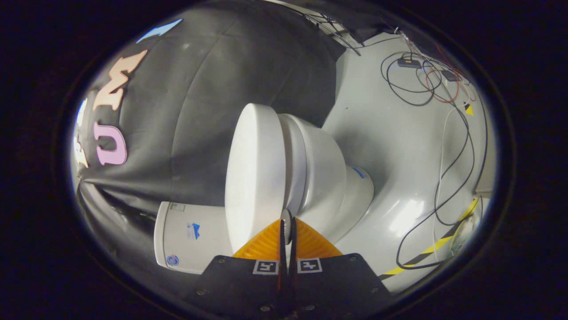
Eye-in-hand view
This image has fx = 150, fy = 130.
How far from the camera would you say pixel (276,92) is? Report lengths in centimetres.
56.8
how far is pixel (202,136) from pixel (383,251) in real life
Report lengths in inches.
34.1
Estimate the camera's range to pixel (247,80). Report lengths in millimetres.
487
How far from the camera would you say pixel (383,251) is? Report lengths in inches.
11.6
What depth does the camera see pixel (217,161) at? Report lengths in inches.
26.7
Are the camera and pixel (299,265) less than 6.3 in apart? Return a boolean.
True
